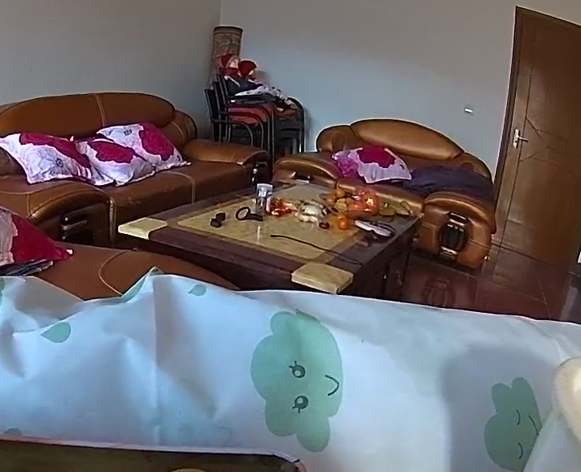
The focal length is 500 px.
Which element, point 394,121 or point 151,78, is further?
point 394,121

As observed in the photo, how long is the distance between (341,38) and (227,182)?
6.375 ft

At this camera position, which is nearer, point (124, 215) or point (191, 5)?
point (124, 215)

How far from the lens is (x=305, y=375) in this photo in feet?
0.73

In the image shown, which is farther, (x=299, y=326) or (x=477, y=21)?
(x=477, y=21)

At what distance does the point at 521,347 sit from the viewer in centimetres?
26.3

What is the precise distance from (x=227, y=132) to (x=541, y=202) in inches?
106.03

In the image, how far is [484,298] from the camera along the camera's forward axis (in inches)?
113.16

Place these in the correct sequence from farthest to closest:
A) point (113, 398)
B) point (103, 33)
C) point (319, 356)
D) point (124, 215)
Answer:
point (103, 33), point (124, 215), point (319, 356), point (113, 398)

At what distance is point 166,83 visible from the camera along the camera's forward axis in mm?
3908

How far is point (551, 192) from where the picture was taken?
3842 mm

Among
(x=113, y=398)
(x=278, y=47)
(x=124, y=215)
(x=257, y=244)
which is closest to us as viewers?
(x=113, y=398)

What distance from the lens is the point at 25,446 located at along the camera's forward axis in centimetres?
14.9

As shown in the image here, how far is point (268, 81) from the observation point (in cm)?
442.0

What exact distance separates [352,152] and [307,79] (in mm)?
1105

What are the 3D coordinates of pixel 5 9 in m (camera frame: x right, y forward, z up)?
(-1.529, 2.370, 1.474)

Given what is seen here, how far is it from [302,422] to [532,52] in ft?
14.34

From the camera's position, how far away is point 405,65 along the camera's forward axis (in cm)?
401.9

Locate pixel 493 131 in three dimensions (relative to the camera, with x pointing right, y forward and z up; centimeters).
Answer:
(172.2, 390.2, 96.4)

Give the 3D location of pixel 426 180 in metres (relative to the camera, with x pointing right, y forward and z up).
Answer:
(0.953, 3.396, 0.423)

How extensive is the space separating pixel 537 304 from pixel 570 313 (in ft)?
0.96

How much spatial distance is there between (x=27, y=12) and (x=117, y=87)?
3.181 feet

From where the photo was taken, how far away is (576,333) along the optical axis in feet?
0.97
